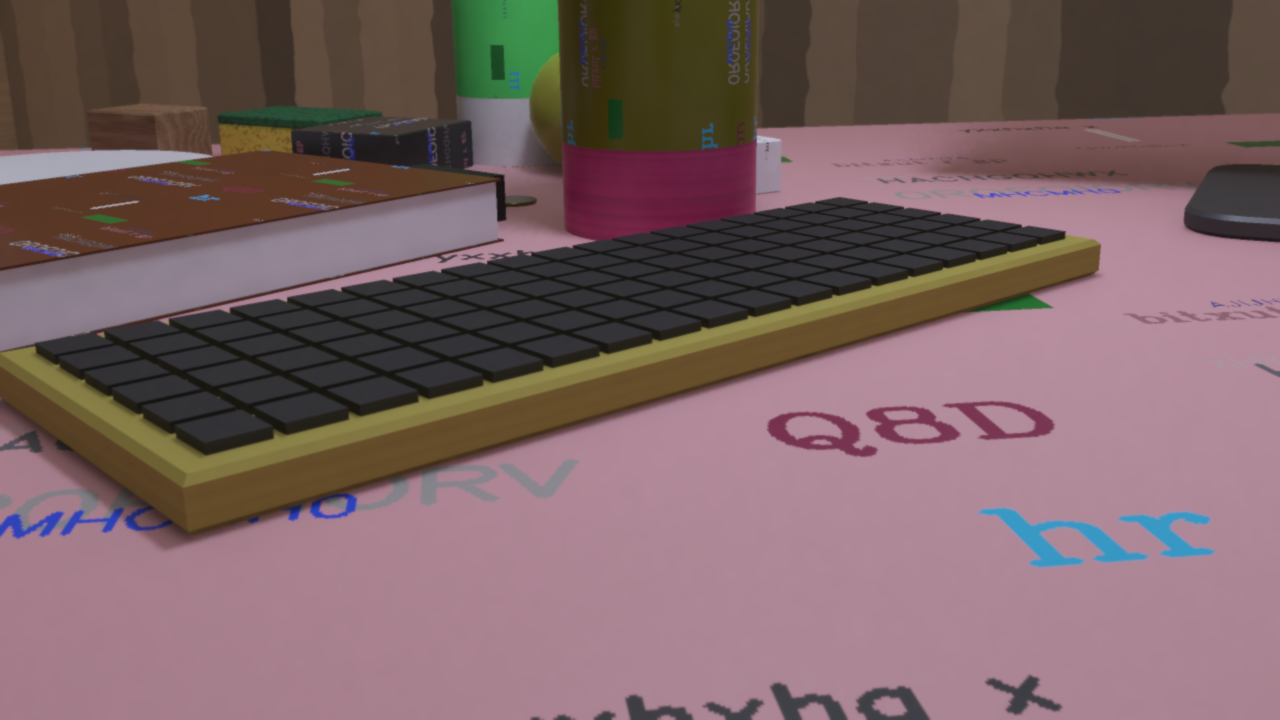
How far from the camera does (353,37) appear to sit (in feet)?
11.256

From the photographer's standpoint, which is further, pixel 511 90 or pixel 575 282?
pixel 511 90

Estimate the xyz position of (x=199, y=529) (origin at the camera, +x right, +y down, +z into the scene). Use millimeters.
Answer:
(-93, 36, 282)

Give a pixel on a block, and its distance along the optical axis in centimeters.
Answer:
[151,128], 80.8 centimeters

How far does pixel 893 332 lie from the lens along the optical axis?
0.432 metres

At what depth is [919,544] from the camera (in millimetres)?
275

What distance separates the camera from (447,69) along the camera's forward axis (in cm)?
334.8

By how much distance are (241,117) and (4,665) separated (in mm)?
644

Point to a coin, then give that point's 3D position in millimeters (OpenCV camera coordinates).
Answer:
(520, 201), at (-60, -80, 671)

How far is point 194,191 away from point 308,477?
0.968 feet

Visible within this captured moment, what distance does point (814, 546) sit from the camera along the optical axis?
0.274 metres

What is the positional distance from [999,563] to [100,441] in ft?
0.671

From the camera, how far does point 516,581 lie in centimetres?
26.0

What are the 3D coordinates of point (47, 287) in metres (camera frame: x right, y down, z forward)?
(-0.190, -0.023, 0.429)

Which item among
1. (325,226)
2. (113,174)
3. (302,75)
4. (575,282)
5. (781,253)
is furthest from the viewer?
(302,75)

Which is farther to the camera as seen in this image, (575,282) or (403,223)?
(403,223)

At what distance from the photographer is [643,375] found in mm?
359

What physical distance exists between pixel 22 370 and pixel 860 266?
258 mm

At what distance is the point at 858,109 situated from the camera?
2.970 meters
